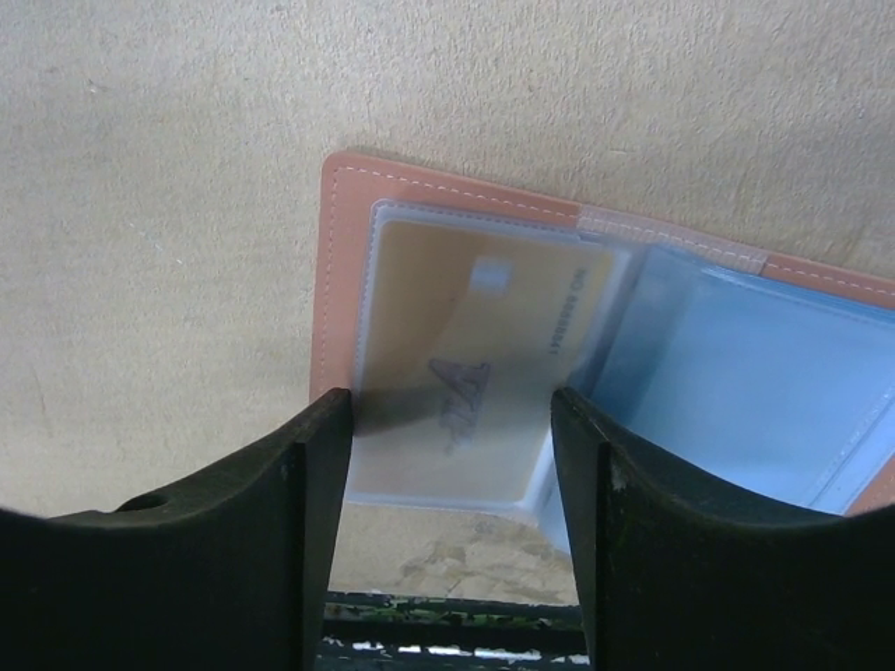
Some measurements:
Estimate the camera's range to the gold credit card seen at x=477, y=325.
The distance between the lens and the gold credit card seen at x=477, y=325 is 14.2 centimetres.
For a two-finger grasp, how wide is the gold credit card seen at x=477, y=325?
Width-wise, the gold credit card seen at x=477, y=325 comes in at 5.7 centimetres.
